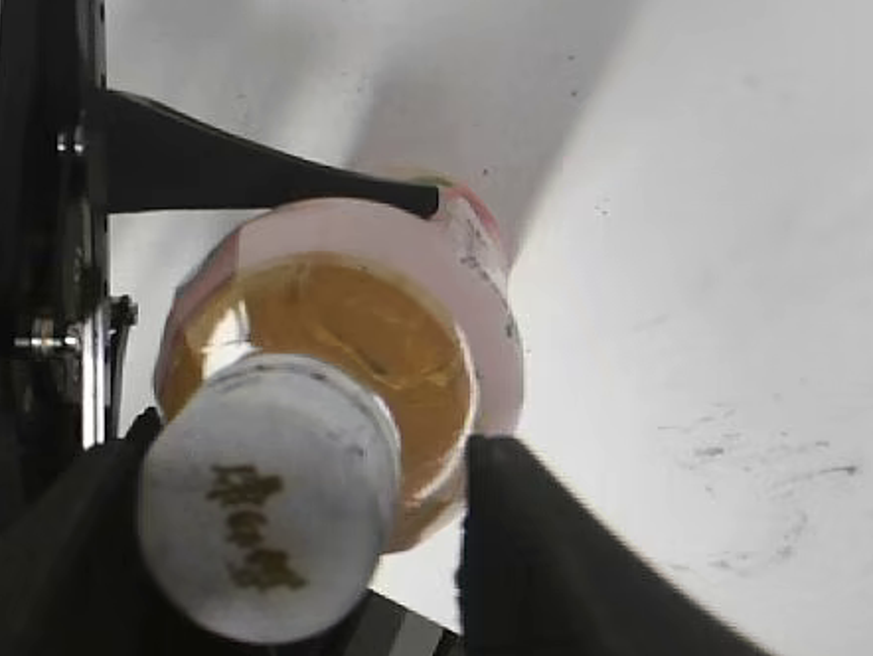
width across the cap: 1.1 inches
